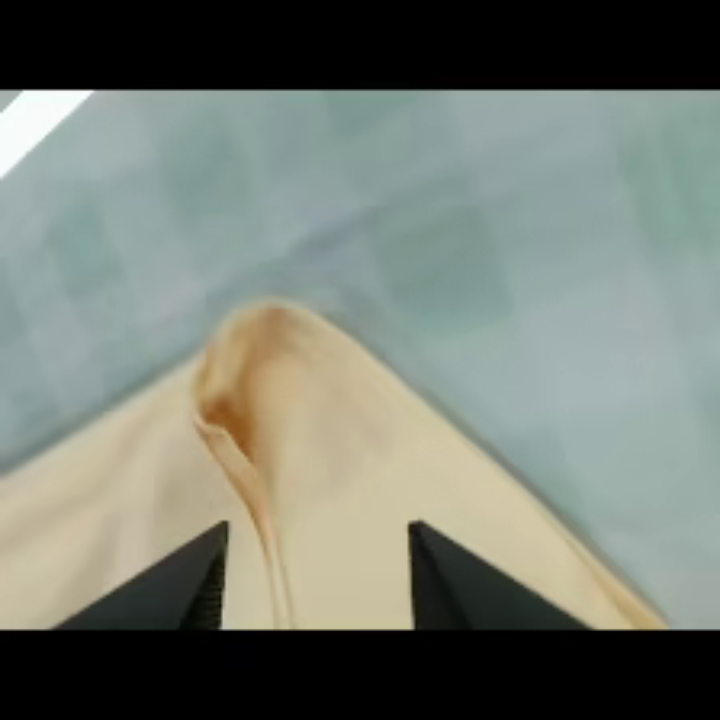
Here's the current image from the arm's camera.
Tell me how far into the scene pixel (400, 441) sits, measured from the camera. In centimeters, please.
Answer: It's about 27.4 centimeters away.
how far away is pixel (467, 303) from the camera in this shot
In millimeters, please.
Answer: Its depth is about 247 millimeters.
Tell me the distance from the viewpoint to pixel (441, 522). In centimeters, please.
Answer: 27.1 centimeters or so.
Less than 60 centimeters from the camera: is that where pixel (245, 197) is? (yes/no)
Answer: Yes
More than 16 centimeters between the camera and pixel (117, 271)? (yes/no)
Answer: Yes
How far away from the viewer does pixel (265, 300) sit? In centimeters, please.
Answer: Around 29.3 centimeters.
